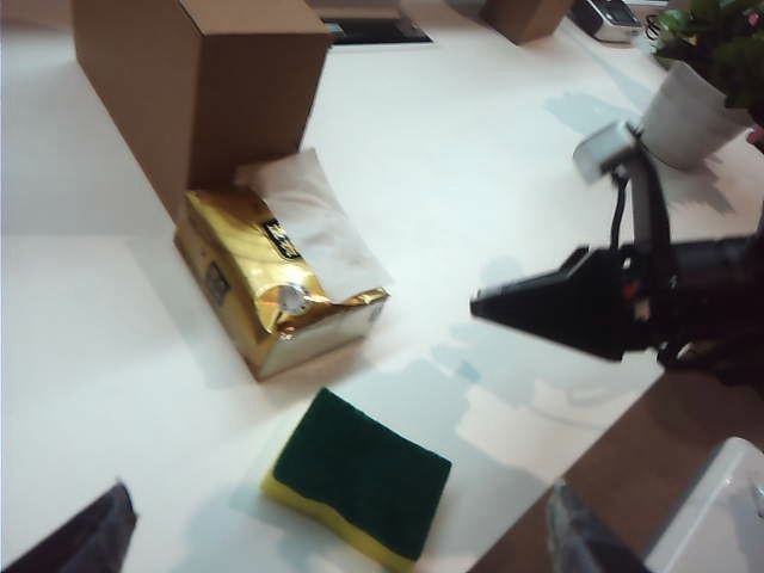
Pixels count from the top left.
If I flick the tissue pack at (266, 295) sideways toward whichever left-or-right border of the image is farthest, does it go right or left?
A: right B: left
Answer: A
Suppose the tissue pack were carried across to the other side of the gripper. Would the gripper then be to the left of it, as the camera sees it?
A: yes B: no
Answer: A
